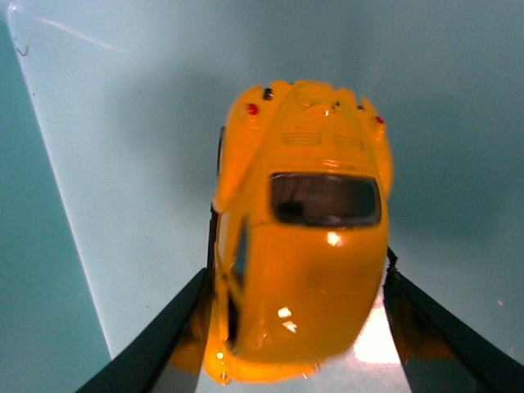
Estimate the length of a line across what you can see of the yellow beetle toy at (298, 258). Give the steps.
True span ≈ 7.6 cm
Opposite edges: (292, 375), (308, 80)
Span in pixels = √((308 - 292)² + (375 - 80)²) = 295 px
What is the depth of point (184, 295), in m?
0.08
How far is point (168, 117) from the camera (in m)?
0.15
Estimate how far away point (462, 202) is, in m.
0.12
